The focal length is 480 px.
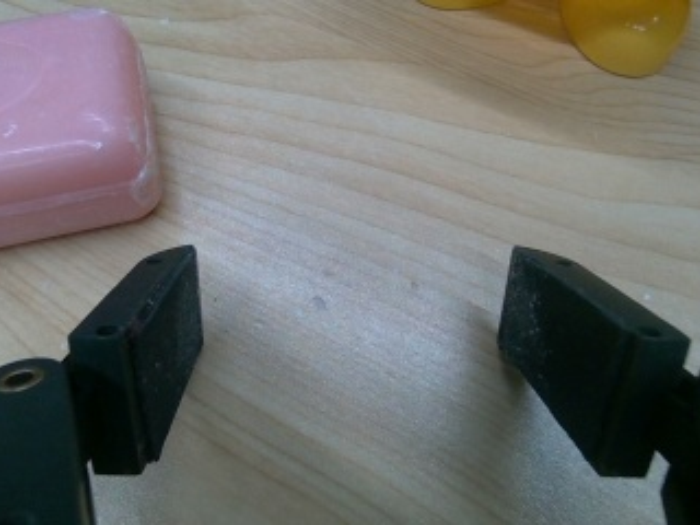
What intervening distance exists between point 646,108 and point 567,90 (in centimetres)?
2.3

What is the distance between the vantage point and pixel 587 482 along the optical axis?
9.6 centimetres

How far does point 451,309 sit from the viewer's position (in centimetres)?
11.2

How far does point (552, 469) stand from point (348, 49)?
0.129 m

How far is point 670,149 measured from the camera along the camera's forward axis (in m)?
0.139

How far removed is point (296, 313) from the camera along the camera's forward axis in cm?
10.8

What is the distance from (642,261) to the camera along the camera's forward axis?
0.398ft

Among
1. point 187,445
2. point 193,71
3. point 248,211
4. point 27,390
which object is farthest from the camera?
point 193,71

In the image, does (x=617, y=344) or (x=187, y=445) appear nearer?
(x=617, y=344)

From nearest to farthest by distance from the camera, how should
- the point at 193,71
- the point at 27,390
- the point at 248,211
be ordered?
the point at 27,390 → the point at 248,211 → the point at 193,71

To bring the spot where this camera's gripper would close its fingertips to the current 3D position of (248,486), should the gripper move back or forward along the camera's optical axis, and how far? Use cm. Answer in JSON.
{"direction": "back", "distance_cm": 2.2}

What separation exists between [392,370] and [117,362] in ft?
0.197

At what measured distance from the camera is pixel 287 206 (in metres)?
0.122

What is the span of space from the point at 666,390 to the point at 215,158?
0.360ft

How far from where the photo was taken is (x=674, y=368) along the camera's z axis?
6.6 centimetres

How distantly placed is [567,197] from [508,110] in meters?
0.033

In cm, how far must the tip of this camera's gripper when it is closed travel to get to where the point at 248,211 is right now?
3.3

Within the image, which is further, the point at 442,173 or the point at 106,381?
the point at 442,173

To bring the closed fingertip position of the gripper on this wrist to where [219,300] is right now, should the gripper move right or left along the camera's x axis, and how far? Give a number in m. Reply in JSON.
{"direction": "left", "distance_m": 0.030}

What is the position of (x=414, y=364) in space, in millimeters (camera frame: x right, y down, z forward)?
(14, 22, 105)

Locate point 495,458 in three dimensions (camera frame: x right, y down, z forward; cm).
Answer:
(2.9, 3.9, 9.7)

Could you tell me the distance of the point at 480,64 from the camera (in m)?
0.152

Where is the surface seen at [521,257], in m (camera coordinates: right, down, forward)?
(0.031, -0.001, 0.090)

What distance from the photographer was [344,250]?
117 millimetres

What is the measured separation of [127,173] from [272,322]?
0.045 meters

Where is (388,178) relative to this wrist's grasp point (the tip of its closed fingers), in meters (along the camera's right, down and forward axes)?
(0.010, -0.029, 0.015)

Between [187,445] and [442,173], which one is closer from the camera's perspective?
[187,445]
